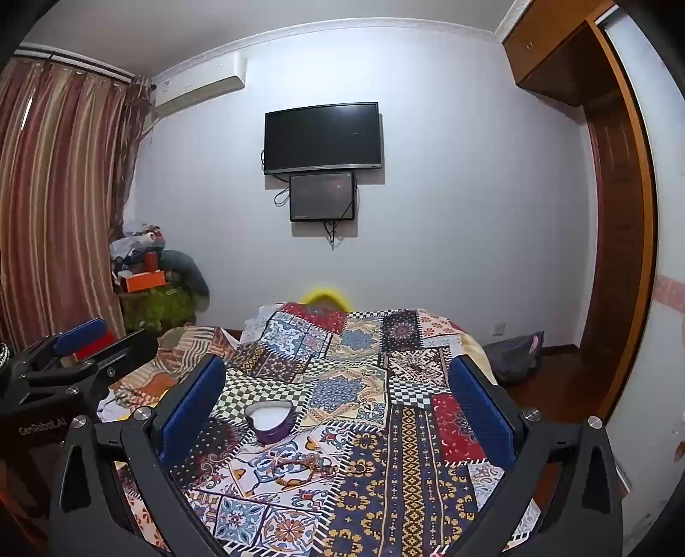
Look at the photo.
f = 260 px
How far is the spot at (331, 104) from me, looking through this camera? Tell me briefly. The depth of the spot at (331, 104) is 1.367 m.
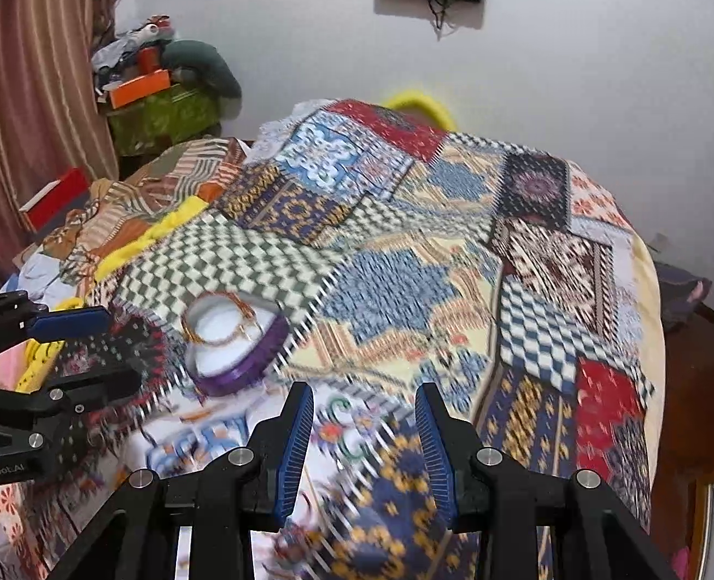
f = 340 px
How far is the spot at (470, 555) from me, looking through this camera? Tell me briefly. The depth of the spot at (470, 555) is 0.154 m.
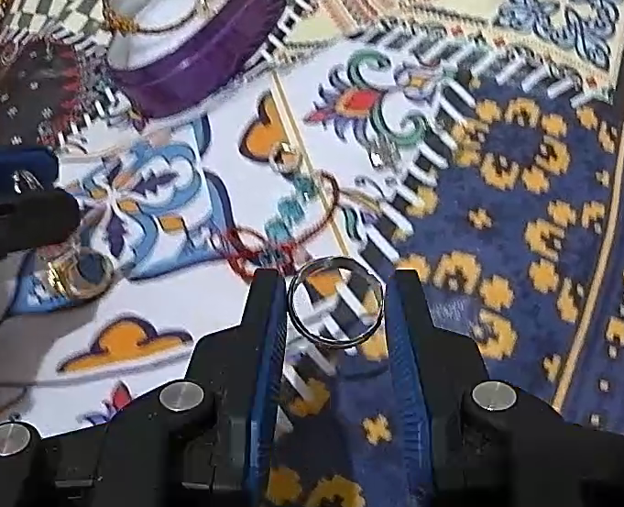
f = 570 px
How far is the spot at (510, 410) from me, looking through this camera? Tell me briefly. The depth of the spot at (510, 410) is 0.079 m.
